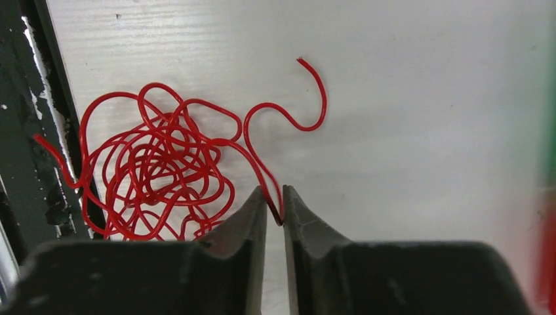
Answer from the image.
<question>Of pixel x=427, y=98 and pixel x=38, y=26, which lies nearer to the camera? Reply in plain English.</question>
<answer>Pixel x=38, y=26 is closer to the camera.</answer>
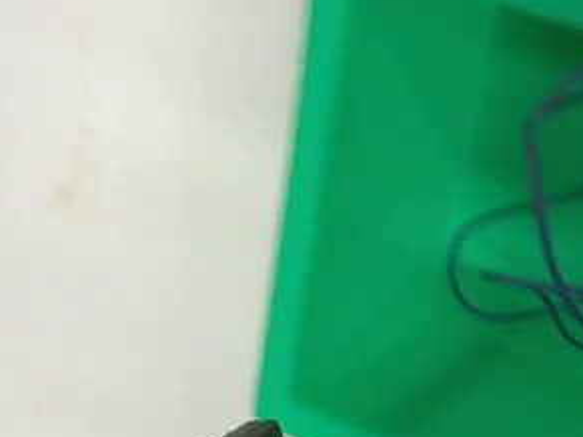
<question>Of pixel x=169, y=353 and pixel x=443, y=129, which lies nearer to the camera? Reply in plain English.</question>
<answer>Pixel x=443, y=129 is closer to the camera.</answer>
